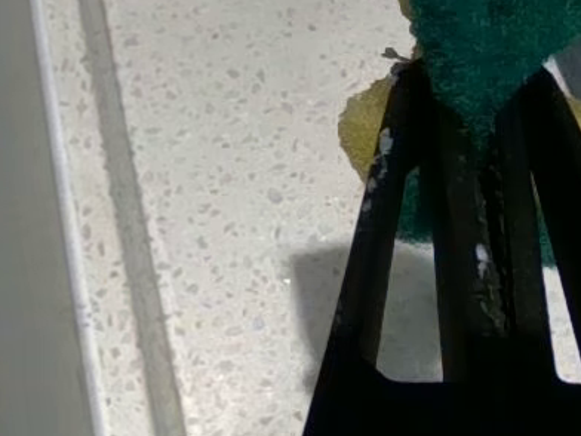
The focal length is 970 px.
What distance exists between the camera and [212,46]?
0.353 metres

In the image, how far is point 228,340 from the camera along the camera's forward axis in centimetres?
31.3

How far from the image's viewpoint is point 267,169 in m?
0.334

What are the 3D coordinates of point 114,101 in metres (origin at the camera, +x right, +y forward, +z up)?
(-0.059, 0.334, 0.040)

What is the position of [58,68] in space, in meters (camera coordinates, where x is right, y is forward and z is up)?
(-0.072, 0.308, 0.047)

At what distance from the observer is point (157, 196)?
0.334 meters

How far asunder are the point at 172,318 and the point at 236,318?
2.0 cm

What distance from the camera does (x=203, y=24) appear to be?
0.356 meters

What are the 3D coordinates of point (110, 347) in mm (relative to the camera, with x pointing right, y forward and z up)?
(-48, 272, -34)

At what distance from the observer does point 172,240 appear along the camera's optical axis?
0.327 metres

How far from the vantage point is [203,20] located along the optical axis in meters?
0.356

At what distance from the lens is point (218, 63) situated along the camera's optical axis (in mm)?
351

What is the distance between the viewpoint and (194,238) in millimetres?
327
